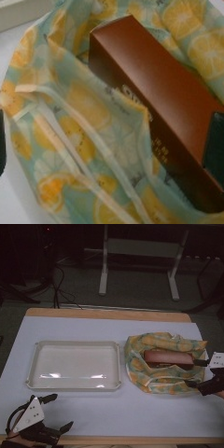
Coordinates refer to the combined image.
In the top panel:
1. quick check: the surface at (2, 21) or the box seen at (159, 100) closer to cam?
box seen at (159, 100)
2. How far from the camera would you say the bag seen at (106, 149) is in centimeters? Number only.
20.9
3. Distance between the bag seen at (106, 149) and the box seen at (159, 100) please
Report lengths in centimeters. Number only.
5.7
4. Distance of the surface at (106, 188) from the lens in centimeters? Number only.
20.1
